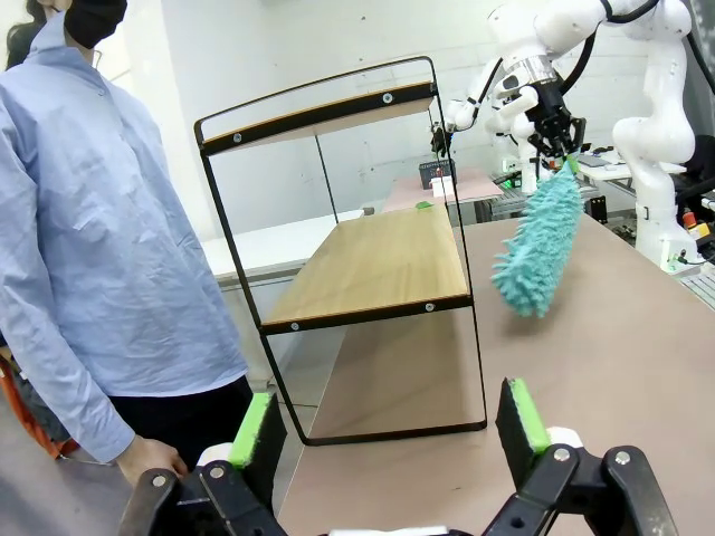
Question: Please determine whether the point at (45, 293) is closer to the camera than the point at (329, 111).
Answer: No

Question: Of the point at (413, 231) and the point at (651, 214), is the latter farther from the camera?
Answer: Yes

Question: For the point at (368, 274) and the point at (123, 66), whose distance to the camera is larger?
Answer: The point at (123, 66)

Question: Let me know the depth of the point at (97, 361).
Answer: 19.3 in

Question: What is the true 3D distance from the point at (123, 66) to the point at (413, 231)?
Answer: 81.3 in

